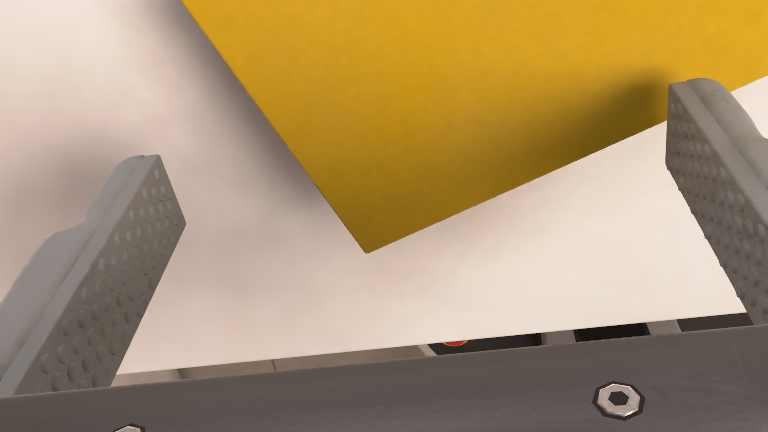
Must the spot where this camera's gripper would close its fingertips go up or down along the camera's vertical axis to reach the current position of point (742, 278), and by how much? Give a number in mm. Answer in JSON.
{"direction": "down", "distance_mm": 23}

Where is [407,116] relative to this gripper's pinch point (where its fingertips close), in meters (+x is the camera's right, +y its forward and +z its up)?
(0.000, 0.004, 0.010)

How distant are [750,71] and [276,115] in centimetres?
10.5

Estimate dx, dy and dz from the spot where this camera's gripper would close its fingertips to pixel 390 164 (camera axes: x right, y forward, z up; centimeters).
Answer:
(-0.4, 1.1, -0.1)

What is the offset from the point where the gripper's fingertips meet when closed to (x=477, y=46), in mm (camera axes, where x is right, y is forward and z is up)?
(15, -6, 24)

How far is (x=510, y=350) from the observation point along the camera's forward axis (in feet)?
0.256

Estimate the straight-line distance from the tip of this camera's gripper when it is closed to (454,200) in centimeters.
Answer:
2.2

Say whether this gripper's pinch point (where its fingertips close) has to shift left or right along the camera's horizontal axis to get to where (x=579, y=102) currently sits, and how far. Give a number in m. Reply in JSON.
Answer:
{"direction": "right", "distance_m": 0.038}

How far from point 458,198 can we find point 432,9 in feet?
0.157

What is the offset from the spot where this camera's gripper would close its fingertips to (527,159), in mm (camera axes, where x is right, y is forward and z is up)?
(28, 9, 0)

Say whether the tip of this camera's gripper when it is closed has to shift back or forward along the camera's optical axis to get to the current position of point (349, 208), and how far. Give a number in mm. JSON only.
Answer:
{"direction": "forward", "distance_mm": 19}

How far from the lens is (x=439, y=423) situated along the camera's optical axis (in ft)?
0.234

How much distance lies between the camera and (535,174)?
0.575 feet

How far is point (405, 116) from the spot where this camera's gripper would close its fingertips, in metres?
0.011

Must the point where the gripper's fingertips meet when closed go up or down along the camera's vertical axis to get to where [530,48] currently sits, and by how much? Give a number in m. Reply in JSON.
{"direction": "up", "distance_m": 0.023}

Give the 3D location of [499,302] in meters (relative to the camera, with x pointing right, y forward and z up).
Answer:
(0.038, 0.240, -0.028)

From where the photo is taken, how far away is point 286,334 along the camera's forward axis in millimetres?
252

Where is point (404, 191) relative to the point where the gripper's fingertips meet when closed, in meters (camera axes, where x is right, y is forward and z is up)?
(-0.001, 0.015, -0.007)

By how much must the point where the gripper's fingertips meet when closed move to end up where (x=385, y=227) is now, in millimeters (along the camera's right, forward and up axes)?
(-5, 21, -16)

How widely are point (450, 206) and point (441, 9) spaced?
5.0cm
